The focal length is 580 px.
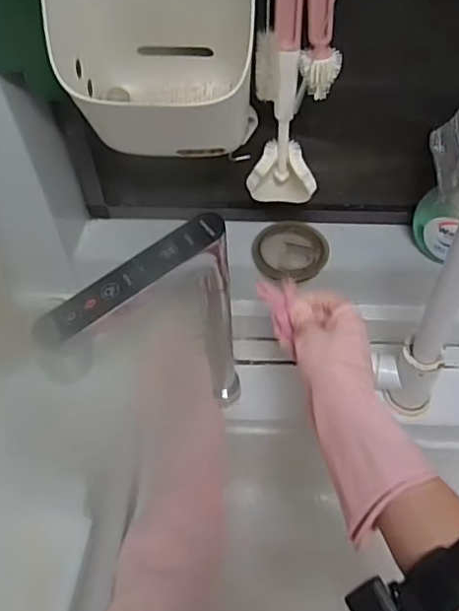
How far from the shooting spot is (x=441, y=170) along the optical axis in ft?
1.85

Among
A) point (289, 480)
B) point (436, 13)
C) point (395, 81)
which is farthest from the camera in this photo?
point (289, 480)

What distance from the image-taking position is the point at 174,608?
41.7 cm

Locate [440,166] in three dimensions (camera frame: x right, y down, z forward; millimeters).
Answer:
(217, -143, 564)

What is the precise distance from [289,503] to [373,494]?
1.237 feet

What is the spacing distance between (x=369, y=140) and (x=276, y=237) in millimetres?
146

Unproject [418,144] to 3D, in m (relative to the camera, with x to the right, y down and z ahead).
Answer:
(0.200, -0.171, 0.584)

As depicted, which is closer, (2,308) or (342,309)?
(342,309)

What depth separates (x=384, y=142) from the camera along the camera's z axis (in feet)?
1.95

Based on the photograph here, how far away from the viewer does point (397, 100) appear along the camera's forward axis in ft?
1.84

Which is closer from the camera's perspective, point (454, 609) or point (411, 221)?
point (454, 609)

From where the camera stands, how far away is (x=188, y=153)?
1.713ft

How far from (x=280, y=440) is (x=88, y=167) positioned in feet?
1.41

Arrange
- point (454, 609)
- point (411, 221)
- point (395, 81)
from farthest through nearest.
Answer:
1. point (411, 221)
2. point (395, 81)
3. point (454, 609)

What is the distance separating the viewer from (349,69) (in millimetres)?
549

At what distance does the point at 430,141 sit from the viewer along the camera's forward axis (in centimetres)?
56.8

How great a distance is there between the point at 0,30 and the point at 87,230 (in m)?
0.26

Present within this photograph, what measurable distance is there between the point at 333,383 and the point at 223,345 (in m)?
0.17

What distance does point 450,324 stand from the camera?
0.53m

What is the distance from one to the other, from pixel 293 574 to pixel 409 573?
383mm

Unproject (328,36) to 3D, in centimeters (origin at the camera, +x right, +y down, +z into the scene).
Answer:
(7.7, -20.7, 42.7)

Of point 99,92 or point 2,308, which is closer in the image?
point 99,92

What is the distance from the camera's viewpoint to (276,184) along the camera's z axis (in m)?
0.56
